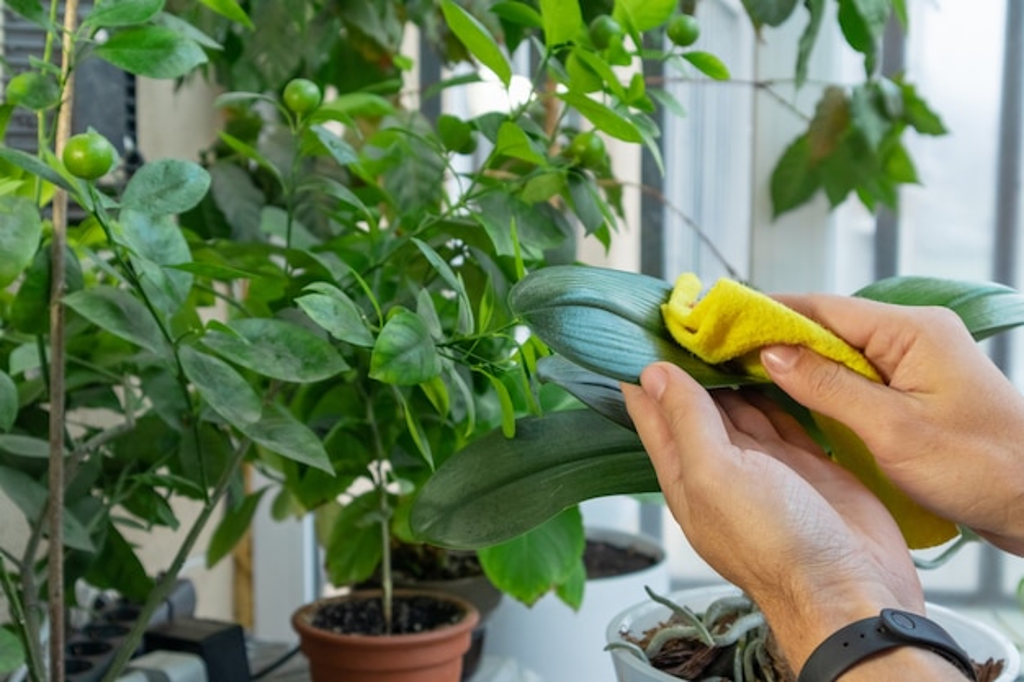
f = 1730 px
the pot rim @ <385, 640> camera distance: 1132 mm
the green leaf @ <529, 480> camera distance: 944 mm
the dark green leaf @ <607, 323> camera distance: 874 mm
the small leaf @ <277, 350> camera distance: 926 mm
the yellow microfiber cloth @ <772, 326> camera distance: 868 mm
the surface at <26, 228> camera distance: 876 mm
